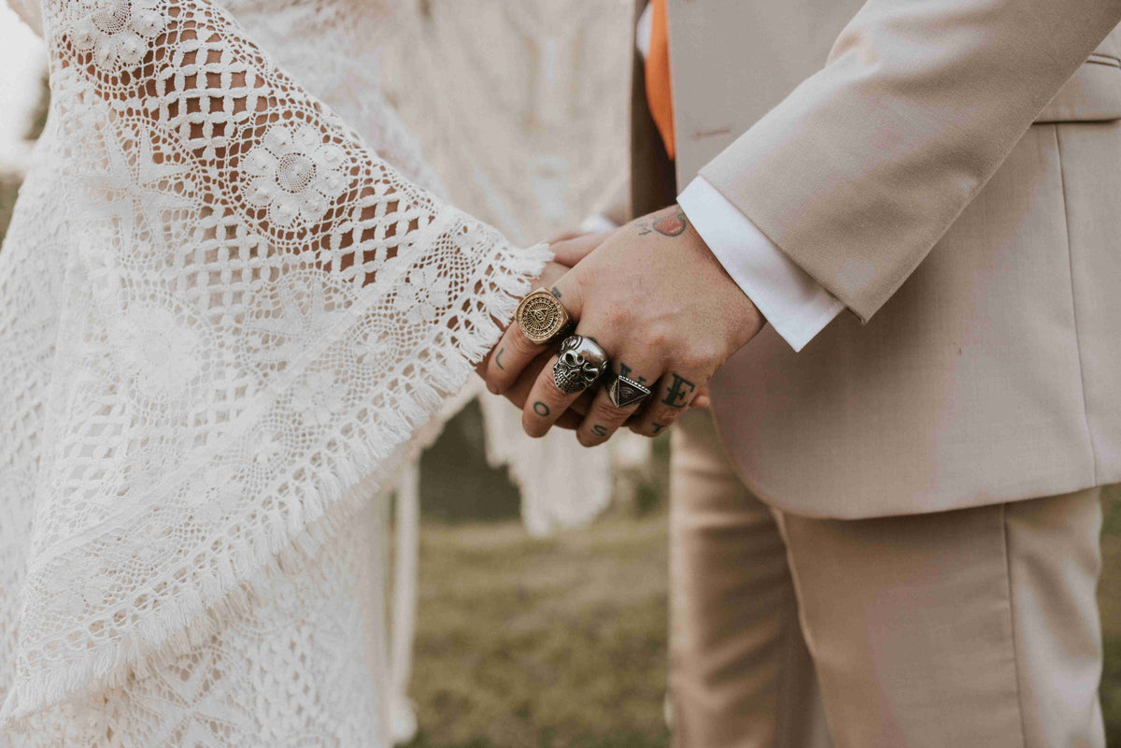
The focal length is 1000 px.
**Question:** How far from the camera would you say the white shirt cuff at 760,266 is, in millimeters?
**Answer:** 458

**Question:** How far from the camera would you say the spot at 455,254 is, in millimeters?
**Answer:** 477

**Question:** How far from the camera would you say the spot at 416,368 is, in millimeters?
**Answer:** 476

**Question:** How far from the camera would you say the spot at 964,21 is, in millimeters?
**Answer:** 432

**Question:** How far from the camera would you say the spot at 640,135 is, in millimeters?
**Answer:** 643

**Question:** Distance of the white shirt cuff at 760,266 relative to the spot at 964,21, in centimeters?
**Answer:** 13.5

